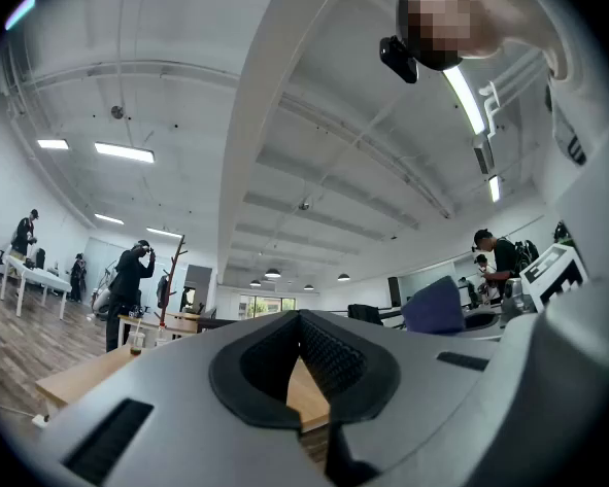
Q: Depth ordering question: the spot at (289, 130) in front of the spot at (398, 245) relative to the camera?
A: yep
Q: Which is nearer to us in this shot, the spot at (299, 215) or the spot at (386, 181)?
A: the spot at (386, 181)
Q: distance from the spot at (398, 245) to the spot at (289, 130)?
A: approx. 19.1 feet
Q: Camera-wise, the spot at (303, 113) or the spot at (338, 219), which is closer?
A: the spot at (303, 113)
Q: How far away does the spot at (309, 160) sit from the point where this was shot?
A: approx. 9.0 feet
